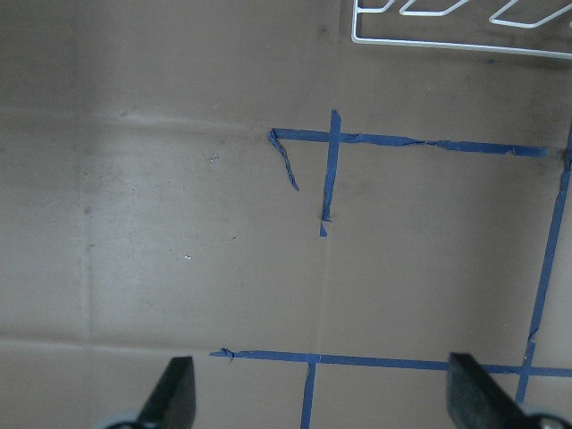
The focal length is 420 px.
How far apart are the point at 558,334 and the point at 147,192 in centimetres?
47.1

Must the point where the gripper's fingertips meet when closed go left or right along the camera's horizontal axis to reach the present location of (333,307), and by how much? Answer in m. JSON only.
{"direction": "right", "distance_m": 0.038}

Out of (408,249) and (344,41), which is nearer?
(344,41)

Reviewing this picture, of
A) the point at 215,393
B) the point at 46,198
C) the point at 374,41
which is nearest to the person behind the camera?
the point at 374,41

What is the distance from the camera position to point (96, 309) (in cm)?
44.9

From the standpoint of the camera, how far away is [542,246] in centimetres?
43.8

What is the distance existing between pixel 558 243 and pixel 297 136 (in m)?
0.30

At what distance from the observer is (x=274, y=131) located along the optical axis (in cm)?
41.3

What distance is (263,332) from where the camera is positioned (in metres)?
0.46

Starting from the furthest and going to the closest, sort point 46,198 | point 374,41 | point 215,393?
point 215,393, point 46,198, point 374,41

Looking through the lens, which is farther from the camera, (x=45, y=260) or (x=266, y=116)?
(x=45, y=260)

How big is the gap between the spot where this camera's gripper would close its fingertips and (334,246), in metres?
0.28

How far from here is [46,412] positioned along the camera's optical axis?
47.4cm

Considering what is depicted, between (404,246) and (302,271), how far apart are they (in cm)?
11.0

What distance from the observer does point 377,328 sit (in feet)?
1.49

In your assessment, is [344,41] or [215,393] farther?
[215,393]

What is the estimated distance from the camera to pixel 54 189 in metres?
0.42

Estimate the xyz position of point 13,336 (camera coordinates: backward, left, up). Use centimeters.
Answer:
(-45.5, 30.1, -13.4)

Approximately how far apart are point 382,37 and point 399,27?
0.02 m

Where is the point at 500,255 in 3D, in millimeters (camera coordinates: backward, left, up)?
(-440, -225, -43)

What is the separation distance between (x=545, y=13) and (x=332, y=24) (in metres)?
0.20

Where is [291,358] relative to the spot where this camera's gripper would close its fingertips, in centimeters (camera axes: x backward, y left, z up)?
(-30.1, 0.7, -10.3)

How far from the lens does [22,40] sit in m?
0.39

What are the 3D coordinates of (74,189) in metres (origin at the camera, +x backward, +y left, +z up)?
(-0.422, 0.217, 0.026)

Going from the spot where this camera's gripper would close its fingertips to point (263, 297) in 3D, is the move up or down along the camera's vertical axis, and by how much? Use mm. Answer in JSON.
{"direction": "down", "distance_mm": 31}

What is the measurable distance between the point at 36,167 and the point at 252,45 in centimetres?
24.9

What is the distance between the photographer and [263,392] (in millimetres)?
470
